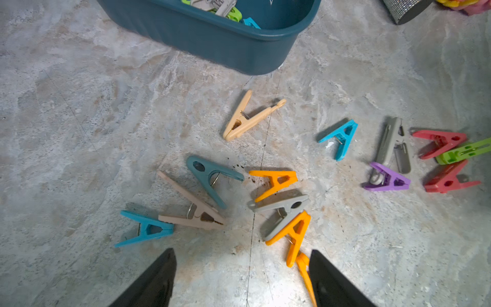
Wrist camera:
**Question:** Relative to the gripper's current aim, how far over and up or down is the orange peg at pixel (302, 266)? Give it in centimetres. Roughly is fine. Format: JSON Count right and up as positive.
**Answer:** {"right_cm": 5, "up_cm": -7}

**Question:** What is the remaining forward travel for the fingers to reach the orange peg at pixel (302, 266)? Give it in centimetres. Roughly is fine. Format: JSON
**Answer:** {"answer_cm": 3}

